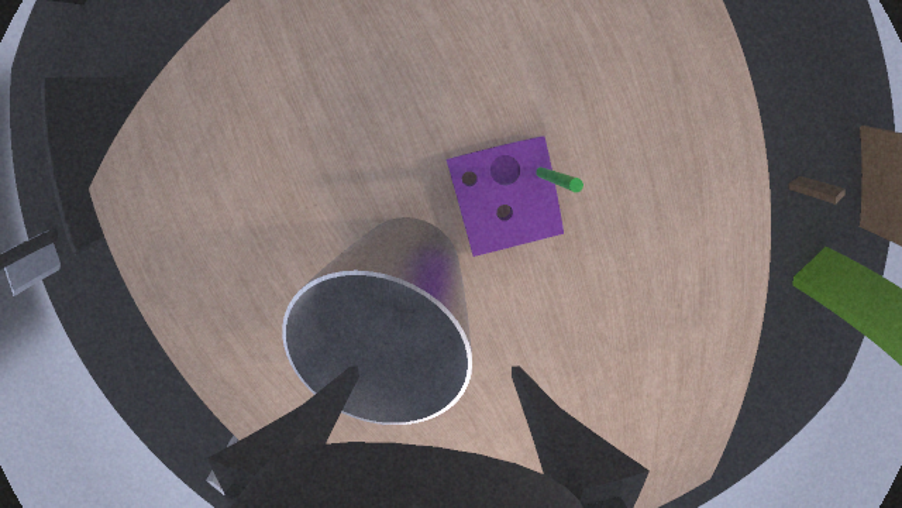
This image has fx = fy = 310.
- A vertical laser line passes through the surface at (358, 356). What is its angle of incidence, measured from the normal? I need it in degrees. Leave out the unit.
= 87
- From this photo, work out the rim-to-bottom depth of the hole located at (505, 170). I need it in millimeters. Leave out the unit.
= 8
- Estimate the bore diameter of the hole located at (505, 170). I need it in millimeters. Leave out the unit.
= 21
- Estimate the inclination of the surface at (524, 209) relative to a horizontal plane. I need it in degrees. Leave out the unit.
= 0
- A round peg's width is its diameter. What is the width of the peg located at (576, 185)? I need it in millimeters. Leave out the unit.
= 7
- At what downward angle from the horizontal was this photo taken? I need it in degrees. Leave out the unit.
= 70
